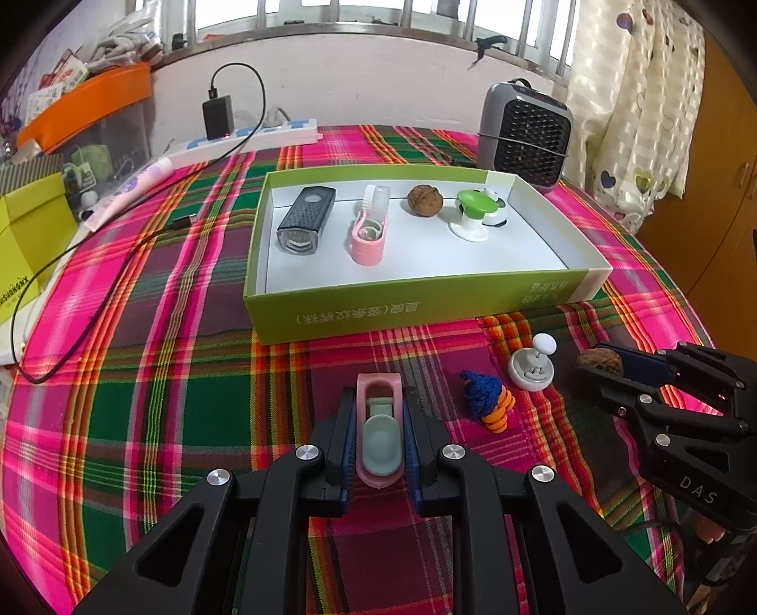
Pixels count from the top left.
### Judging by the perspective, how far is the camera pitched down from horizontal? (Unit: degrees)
48

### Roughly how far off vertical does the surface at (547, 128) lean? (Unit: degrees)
3

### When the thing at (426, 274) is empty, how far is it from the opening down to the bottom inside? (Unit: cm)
3.6

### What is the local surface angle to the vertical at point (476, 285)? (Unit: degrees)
2

